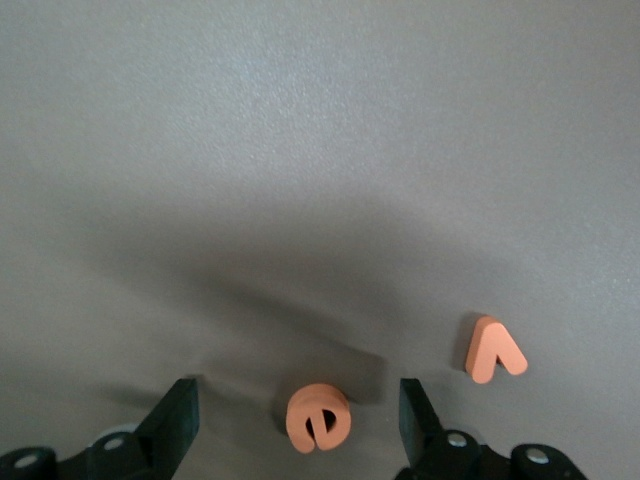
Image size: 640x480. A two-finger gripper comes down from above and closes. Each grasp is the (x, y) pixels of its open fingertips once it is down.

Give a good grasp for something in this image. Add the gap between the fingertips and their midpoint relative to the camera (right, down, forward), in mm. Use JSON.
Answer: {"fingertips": [[445, 390], [524, 308]], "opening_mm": 46, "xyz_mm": [66, 43, 156]}

